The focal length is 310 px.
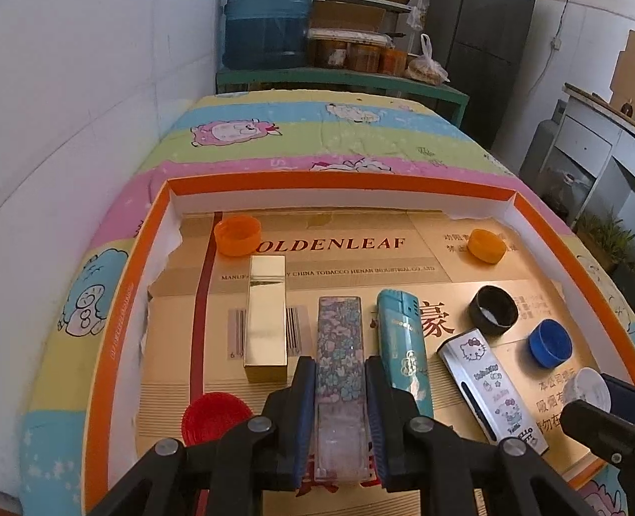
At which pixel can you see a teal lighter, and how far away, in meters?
(403, 347), 0.131 meters

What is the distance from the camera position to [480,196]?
0.240 metres

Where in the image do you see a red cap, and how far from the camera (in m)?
(216,417), 0.106 m

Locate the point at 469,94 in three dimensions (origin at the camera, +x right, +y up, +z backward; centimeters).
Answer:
(97.3, 111.9, -164.0)

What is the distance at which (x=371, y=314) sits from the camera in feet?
0.520

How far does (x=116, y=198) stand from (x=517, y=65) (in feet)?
7.699

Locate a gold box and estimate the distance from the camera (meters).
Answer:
[267, 317], 0.130 meters

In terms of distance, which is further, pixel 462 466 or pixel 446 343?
pixel 446 343

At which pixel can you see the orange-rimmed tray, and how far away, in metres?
(111, 337), 0.110 metres

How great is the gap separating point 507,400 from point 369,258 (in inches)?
4.70

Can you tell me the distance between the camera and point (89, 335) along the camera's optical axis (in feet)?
0.452

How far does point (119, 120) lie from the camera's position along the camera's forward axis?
25.1 cm

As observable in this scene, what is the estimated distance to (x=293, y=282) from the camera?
0.172 m

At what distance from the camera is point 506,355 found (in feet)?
0.476

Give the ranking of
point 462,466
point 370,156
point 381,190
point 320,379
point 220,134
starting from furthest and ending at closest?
point 220,134 → point 370,156 → point 381,190 → point 320,379 → point 462,466

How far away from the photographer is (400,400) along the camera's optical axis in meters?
0.087

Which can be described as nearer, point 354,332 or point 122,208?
point 354,332

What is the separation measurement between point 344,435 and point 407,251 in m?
0.138

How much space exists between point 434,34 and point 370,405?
217.3cm

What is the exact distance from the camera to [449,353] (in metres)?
0.134

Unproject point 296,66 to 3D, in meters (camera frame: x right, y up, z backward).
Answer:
(-0.076, 0.584, -0.800)

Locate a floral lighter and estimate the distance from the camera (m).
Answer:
[339,357], 0.117 m
